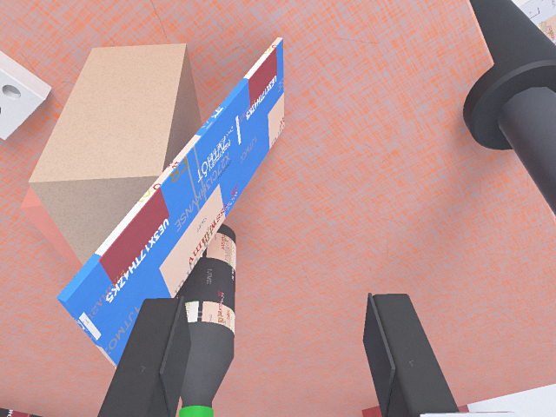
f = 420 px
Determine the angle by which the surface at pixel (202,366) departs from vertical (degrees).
approximately 25 degrees
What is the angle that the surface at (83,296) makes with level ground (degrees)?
approximately 64 degrees
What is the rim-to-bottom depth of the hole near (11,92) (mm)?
approximately 7 mm
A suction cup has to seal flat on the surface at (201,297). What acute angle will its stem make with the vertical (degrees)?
approximately 90 degrees
